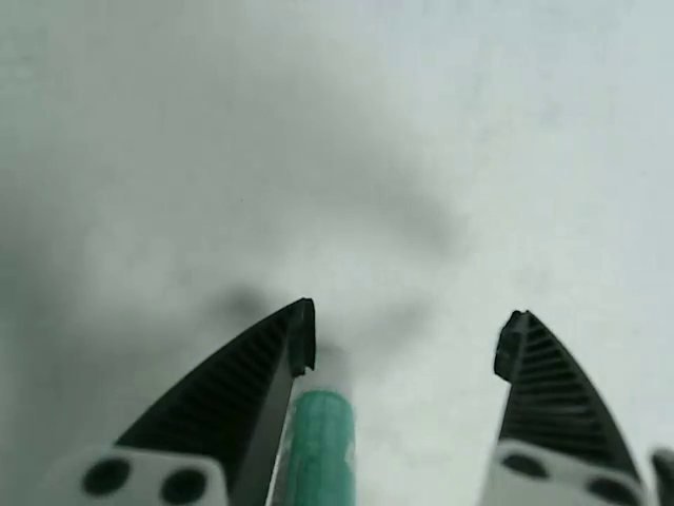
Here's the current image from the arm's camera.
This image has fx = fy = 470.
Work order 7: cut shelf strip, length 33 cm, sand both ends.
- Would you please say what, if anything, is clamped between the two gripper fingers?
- Nothing appears to be clamped between the two fingers.
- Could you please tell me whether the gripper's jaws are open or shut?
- The gripper's jaws are open, with a wide gap between them.
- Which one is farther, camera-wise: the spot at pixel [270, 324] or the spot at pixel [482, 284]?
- the spot at pixel [482, 284]
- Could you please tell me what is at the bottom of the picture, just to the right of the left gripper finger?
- A green, rounded cylinder, like a pen or marker end
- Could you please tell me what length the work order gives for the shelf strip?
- 33 cm
